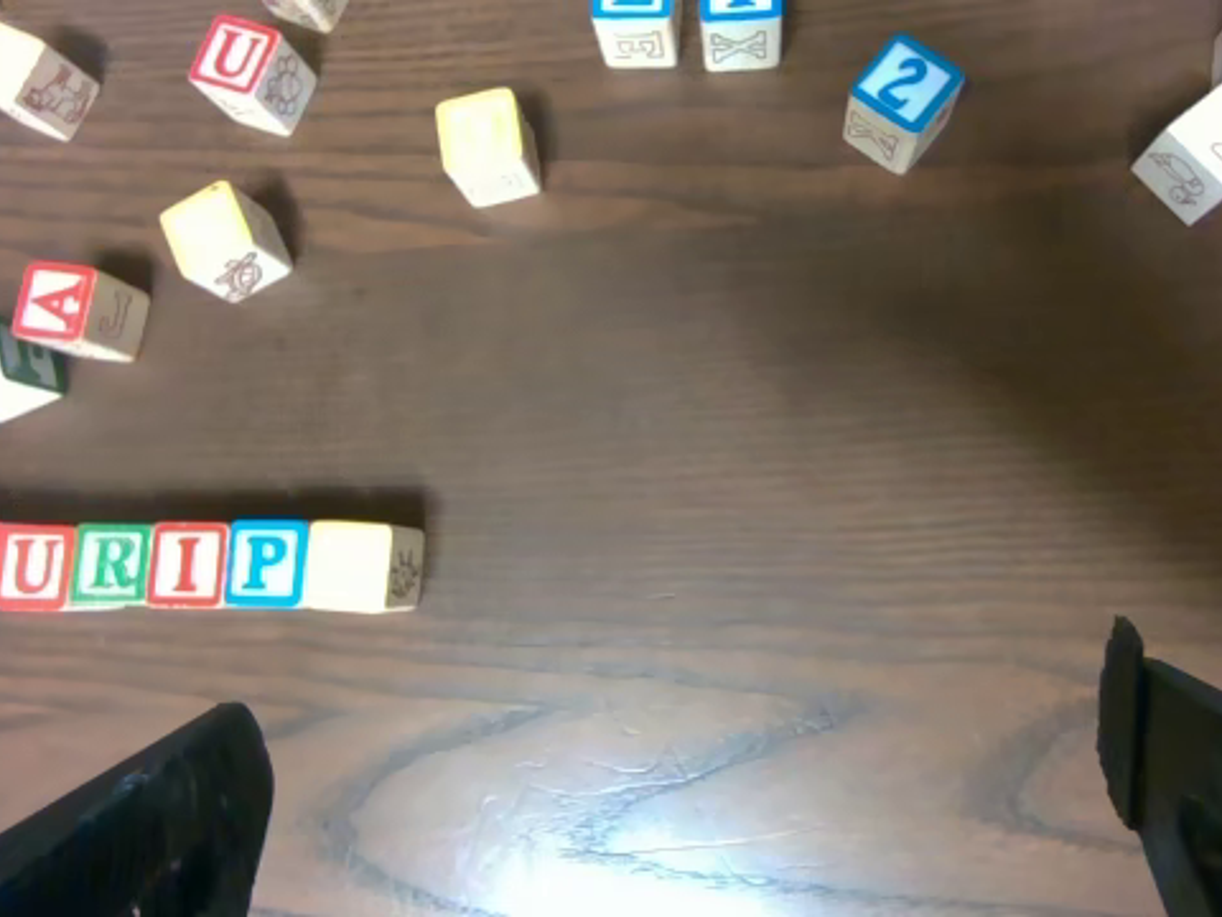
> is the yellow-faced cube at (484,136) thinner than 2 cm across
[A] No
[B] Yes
A
